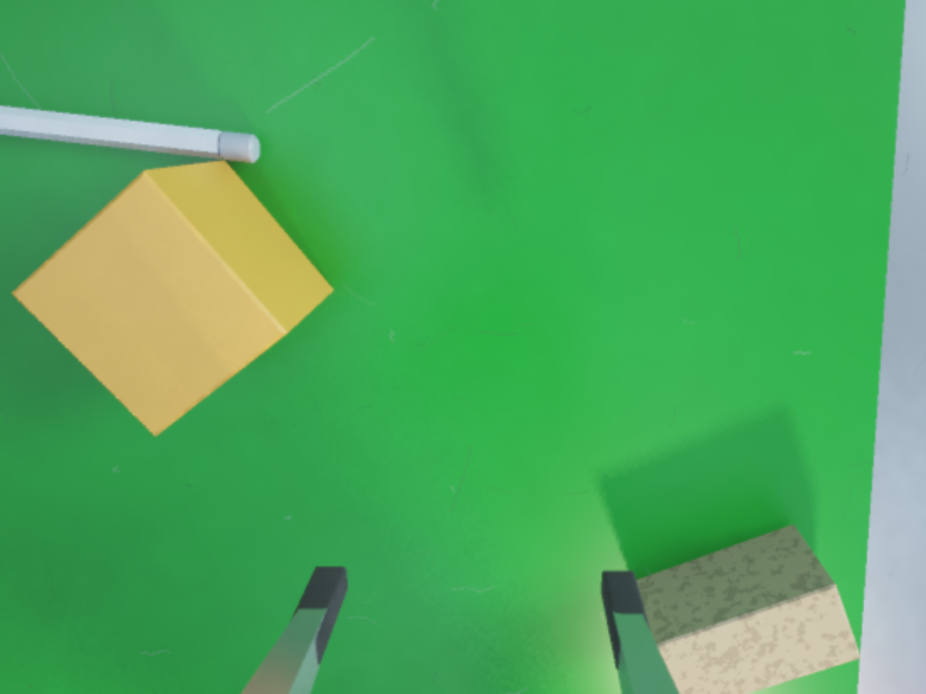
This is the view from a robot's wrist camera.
Query: In this image, how far are the gripper's fingertips from the pencil seen at [106, 131]? In mm, please.
Result: 173
Query: how far to the box seen at [747, 619] from the fingertips
In mm, please.
Result: 100
Query: What's the end-effector-frame vertical offset between the gripper's line and the cube seen at [173, 289]? In mm, please. Count up as positive.
Result: 80
Query: The surface at [394, 9] — how much sideways and how much up or down to line up? In mm, please. Count left and up as positive.
Result: (25, 152)
Query: Compute the x-y correction (gripper frame, no approach) needed to point the gripper at the surface at [851, 130]. In mm, please. Use signs: + is left and up.
Result: (-113, 119)
Query: what's the forward distance to the cube seen at [173, 289] from the fingertips along the tool axis
In mm, please.
Result: 12
